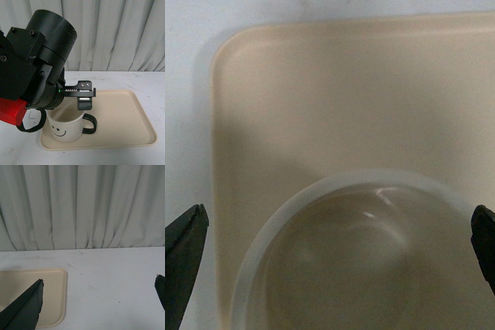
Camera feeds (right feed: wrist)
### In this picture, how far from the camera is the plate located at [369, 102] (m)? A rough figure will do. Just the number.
0.20

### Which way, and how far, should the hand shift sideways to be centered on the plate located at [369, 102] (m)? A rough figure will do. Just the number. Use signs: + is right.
0.03

